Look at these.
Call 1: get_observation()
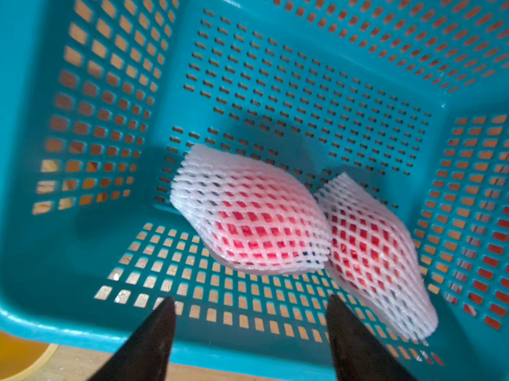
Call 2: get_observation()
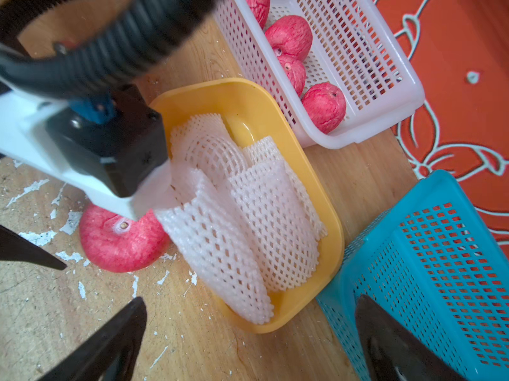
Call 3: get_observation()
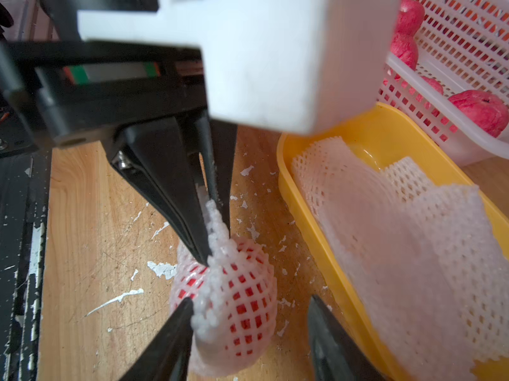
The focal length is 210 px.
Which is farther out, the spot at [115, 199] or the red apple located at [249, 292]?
The spot at [115, 199], I'd say.

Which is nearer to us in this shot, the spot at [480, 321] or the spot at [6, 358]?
Pretty sure it's the spot at [480, 321].

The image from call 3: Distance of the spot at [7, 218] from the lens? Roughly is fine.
Around 0.23 m.

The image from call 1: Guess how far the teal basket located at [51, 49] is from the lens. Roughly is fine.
I'd estimate 0.09 m.

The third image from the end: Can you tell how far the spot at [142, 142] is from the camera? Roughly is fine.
The spot at [142, 142] sits about 0.18 m away.

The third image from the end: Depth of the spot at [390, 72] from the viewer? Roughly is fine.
Its depth is about 0.21 m.

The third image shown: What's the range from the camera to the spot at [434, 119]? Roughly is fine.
It's roughly 0.21 m from the lens.

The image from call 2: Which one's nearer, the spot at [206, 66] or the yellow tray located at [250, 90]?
I'd say the yellow tray located at [250, 90].

